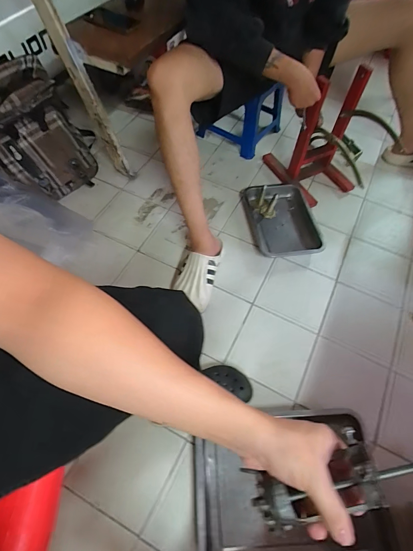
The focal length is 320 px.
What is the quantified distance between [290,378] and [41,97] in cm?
98.4

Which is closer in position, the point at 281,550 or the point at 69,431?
the point at 69,431

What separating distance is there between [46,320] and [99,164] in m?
1.062

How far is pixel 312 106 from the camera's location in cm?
86.0

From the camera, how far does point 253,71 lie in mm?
840

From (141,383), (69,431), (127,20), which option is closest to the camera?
(141,383)

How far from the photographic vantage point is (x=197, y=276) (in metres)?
0.848

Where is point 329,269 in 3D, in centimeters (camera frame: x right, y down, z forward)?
(37.1, -1.9, 95.8)

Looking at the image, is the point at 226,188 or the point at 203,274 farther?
the point at 226,188

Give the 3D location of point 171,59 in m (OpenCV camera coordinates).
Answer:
(-0.081, -0.494, 0.728)

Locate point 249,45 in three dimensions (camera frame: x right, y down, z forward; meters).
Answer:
(0.099, -0.538, 0.742)

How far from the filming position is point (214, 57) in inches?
31.97

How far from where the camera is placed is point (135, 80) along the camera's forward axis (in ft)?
4.112

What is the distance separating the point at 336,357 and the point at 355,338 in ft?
0.252

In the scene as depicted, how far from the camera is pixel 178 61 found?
0.744m

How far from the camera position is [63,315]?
254mm

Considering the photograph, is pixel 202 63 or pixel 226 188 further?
pixel 226 188

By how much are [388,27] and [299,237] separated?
628mm

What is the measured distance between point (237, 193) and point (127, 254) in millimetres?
431

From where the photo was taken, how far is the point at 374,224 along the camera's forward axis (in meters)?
1.028

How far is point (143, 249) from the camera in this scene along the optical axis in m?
1.002

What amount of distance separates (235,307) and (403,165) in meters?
0.845

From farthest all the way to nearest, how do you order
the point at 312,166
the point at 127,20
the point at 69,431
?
1. the point at 312,166
2. the point at 127,20
3. the point at 69,431
